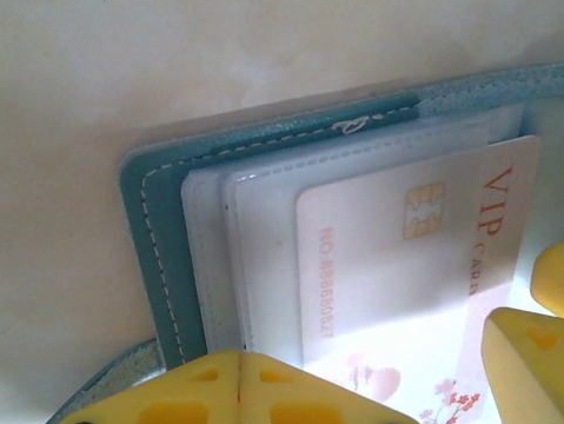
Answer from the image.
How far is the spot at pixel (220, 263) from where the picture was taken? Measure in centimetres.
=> 8.2 cm.
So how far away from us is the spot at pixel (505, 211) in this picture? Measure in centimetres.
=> Somewhere near 10.3 cm.
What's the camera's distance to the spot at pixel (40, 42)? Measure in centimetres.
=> The depth is 6.4 cm.
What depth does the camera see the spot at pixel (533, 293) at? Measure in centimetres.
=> That's 11.7 cm.
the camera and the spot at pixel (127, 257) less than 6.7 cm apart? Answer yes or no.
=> no
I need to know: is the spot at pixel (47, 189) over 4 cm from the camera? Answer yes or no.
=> yes
